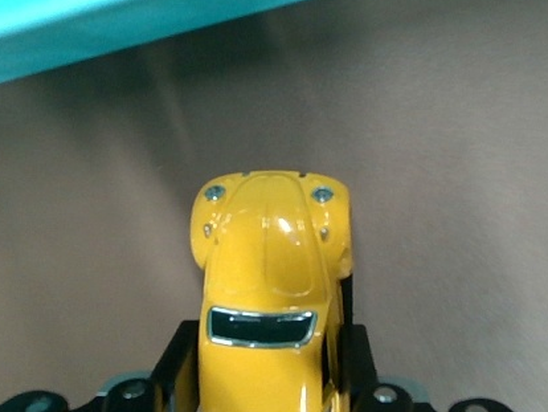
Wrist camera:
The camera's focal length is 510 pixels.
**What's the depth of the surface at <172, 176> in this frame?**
8.4 inches

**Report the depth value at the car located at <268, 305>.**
5.6 inches

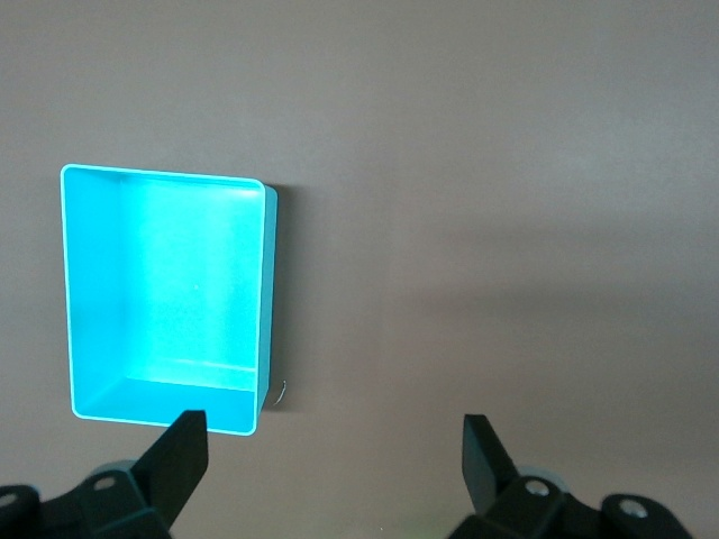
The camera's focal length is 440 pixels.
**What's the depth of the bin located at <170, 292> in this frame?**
24.7 inches

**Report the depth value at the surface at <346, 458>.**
26.3 inches

